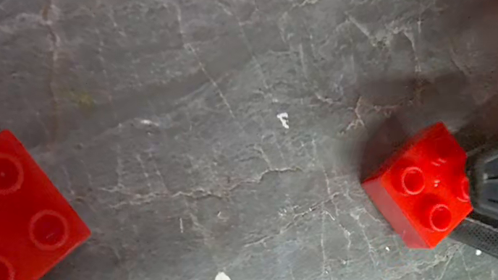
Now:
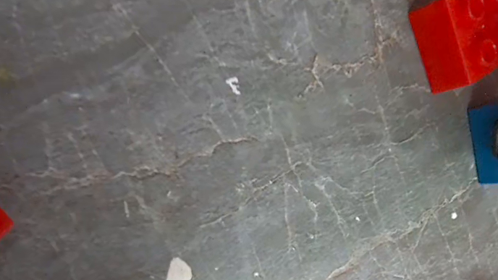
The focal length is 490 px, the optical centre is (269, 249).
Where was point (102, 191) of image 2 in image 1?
[161, 208]
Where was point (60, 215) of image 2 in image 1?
[124, 226]
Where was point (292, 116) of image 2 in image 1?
[333, 150]
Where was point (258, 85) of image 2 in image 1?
[305, 121]
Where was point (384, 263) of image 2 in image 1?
out of view
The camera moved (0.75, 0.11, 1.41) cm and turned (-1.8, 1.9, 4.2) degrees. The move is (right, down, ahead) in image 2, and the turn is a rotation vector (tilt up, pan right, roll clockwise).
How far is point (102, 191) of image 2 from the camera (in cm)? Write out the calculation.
In image 1: (161, 208)
Lens distortion: small
Without the rotation = (161, 208) rotated by (1.8, -1.9, -4.2) degrees = (140, 201)
Disparity in x = 140 - 102 = 38 px
Pixels from centre = 140 - 269 = -129 px
Depth = (focal length × move right - pixels from centre × move ahead) / disparity = (490 × 0.75 - (-129) × 1.41) / 38 = (367.5 - (-181.89)) / 38 = 549.39 / 38 = 14.5 cm
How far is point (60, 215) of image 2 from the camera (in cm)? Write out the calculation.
In image 1: (124, 226)
Lens distortion: small
Without the rotation = (124, 226) rotated by (1.8, -1.9, -4.2) degrees = (104, 222)
Disparity in x = 104 - 60 = 44 px
Pixels from centre = 104 - 269 = -165 px
Depth = (focal length × move right - pixels from centre × move ahead) / disparity = (490 × 0.75 - (-165) × 1.41) / 44 = (367.5 - (-232.65)) / 44 = 600.15 / 44 = 13.6 cm
